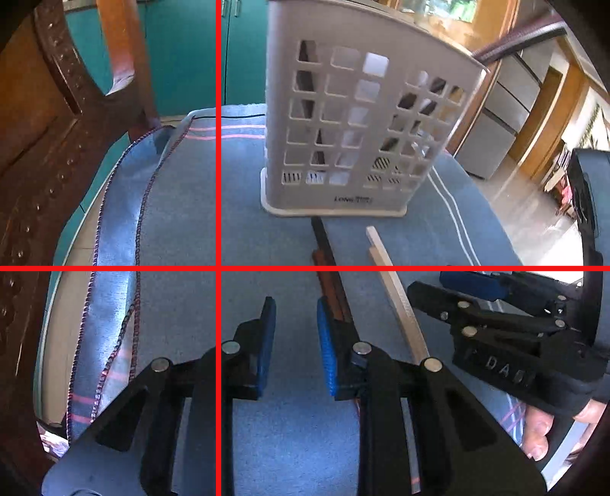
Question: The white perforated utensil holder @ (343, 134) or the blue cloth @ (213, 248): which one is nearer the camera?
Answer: Measured from the camera, the closer of the white perforated utensil holder @ (343, 134) and the blue cloth @ (213, 248) is the white perforated utensil holder.

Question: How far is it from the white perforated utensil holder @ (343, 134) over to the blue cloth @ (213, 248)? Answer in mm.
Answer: The distance separating the white perforated utensil holder @ (343, 134) and the blue cloth @ (213, 248) is roughly 112 mm.

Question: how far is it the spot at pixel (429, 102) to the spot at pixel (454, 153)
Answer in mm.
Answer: The distance of the spot at pixel (429, 102) from the spot at pixel (454, 153) is about 773 mm.

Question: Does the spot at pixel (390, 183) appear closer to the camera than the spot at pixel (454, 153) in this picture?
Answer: yes

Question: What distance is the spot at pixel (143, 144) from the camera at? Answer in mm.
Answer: The z-distance from the camera to the spot at pixel (143, 144) is 187 mm.

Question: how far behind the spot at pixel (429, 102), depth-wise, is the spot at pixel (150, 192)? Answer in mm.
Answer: The front-to-back separation from the spot at pixel (429, 102) back to the spot at pixel (150, 192) is 55 mm.

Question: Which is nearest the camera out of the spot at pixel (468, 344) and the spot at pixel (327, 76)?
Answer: Measured from the camera, the closer of the spot at pixel (468, 344) and the spot at pixel (327, 76) is the spot at pixel (468, 344).

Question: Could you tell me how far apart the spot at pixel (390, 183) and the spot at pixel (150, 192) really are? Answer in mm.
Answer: The distance from the spot at pixel (390, 183) to the spot at pixel (150, 192) is 195 mm.

